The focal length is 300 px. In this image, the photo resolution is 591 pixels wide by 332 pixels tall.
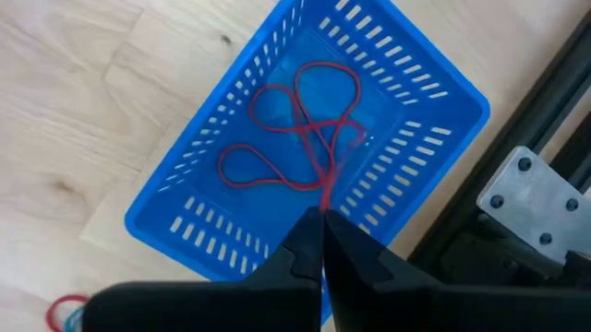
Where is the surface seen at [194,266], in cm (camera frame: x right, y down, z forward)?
(-4.9, 4.7, 14.1)

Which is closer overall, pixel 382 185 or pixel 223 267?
pixel 223 267

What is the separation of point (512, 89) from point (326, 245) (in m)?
0.208

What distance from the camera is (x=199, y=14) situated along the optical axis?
0.563 feet

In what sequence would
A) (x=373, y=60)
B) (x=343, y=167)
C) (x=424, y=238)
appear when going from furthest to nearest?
(x=424, y=238) > (x=343, y=167) > (x=373, y=60)

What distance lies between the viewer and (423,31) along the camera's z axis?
0.195 m

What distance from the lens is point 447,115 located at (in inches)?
6.44

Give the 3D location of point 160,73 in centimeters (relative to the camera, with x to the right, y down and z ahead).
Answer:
(-8.0, -5.5, 17.4)

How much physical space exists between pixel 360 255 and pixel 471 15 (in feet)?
0.669

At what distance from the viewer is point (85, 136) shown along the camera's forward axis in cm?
17.4

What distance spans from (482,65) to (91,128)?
0.256 metres

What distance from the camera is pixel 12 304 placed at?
0.187 meters

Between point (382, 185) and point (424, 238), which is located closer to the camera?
point (382, 185)

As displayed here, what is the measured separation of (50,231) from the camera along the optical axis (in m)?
0.182

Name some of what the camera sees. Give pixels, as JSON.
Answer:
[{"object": "red rubber band", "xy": [305, 138]}]

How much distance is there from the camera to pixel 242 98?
173mm

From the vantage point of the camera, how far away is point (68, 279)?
7.45 inches

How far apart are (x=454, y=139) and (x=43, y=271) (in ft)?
0.840
